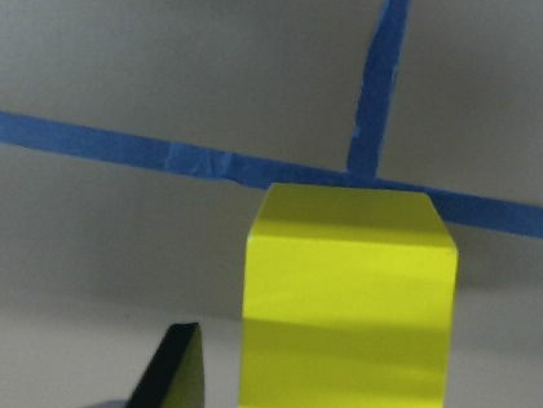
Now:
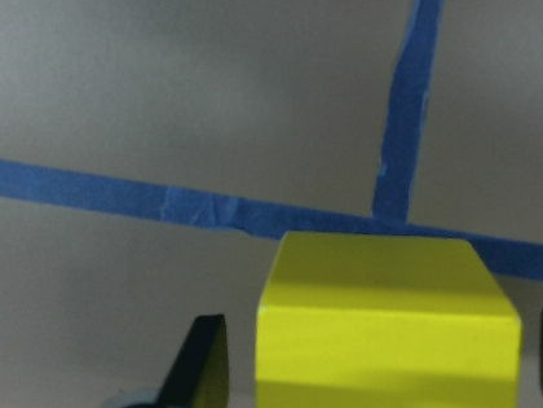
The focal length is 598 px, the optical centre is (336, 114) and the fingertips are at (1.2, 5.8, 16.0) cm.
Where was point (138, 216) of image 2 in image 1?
[145, 167]
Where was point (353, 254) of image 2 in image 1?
[328, 201]
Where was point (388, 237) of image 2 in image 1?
[359, 189]
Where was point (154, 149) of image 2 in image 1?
[160, 109]
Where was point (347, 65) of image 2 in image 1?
[328, 40]
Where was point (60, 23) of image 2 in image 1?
out of view
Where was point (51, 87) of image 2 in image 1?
[71, 53]
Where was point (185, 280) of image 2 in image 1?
[185, 223]
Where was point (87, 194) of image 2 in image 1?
[101, 147]
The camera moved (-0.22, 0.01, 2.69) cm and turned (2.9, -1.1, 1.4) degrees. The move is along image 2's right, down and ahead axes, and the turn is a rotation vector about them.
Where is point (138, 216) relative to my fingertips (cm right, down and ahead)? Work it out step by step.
In image 1: (145, 167)
Lens distortion: small
Without the rotation = (145, 167) rotated by (-2.9, 1.1, -1.4) degrees = (158, 202)
Parallax in x = 158 - 138 = 20 px
Pixels from centre = 158 - 336 = -178 px
Depth = (focal length * move right - pixels from centre * move ahead) / parallax = (598 * (-0.22) - (-178) * 2.69) / 20 = (-131.56 - (-478.82)) / 20 = 347.26 / 20 = 17.4 cm
Right of the camera = (x - centre x) * depth / focal length = (138 - 336) * 17.4 / 598 = -5.8 cm
Down from the camera = (y - centre y) * depth / focal length = (216 - 114) * 17.4 / 598 = 3.0 cm
Offset = (right, down, depth) - fingertips = (-5.8, 3.0, 17.4) - (1.2, 5.8, 16.0) = (-7.0, -2.8, 1.4) cm
Between the fingers? no
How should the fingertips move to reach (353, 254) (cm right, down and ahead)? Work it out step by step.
In image 1: (328, 201)
Lens distortion: small
Without the rotation = (328, 201) rotated by (-2.9, 1.1, -1.4) degrees = (342, 232)
Parallax in y = 232 - 254 = -22 px
Pixels from centre = 232 - 114 = 118 px
Depth = (focal length * move down - pixels from centre * move ahead) / parallax = (598 * 0.01 - 118 * 2.69) / (-22) = (5.98 - 317.42) / (-22) = -311.44 / (-22) = 14.2 cm
Right of the camera = (x - centre x) * depth / focal length = (353 - 336) * 14.2 / 598 = 0.4 cm
Down from the camera = (y - centre y) * depth / focal length = (254 - 114) * 14.2 / 598 = 3.3 cm
Offset = (right, down, depth) - fingertips = (0.4, 3.3, 14.2) - (1.2, 5.8, 16.0) = (-0.8, -2.5, -1.8) cm
Between the fingers? no
